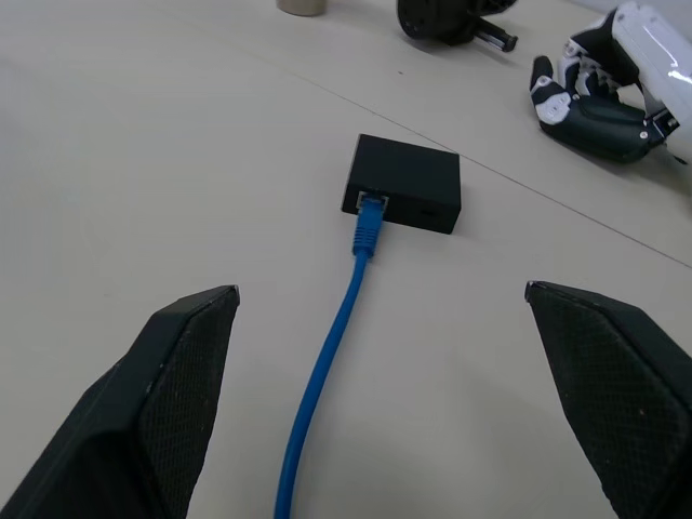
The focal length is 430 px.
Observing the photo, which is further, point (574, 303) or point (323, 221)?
point (323, 221)

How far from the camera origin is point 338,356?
155 mm

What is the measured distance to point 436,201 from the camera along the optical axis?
0.204 metres

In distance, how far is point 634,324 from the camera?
0.071 m

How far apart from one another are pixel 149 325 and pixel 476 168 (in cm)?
22.9

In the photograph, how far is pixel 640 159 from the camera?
29.8cm

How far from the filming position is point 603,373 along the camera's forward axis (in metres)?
0.072

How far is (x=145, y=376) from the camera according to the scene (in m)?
0.062

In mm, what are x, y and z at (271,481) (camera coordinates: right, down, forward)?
(-20, 64, 121)

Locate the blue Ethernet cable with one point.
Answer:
(324,363)

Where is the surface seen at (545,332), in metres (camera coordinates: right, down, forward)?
(0.045, 0.016, 0.094)

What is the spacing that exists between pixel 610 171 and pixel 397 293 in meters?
0.199

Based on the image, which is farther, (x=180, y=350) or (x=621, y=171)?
(x=621, y=171)

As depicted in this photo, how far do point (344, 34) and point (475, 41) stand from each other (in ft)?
0.420

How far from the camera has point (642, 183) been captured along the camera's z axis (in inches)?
10.95

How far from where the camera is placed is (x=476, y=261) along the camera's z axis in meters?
0.205

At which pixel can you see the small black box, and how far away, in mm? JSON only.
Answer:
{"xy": [406, 185], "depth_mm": 208}

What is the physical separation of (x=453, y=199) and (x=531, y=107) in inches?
6.92
